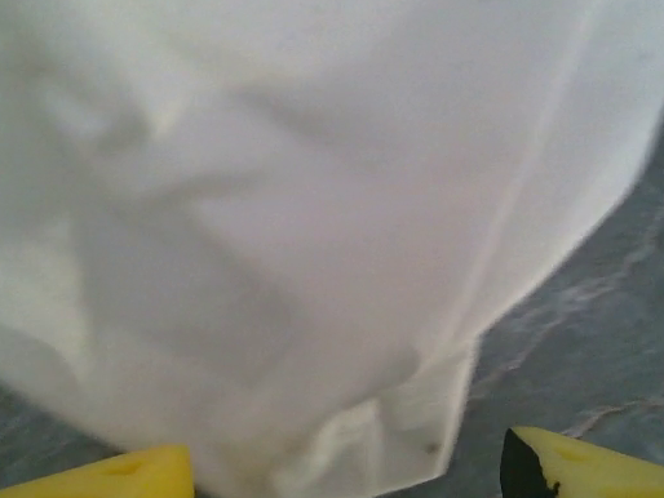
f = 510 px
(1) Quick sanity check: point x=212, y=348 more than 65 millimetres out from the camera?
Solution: yes
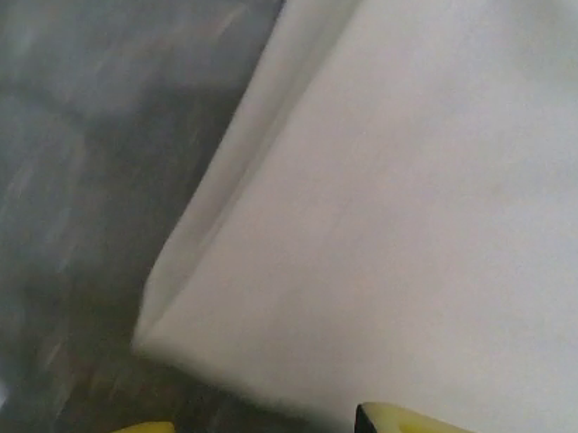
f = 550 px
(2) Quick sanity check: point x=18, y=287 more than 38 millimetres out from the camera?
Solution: yes
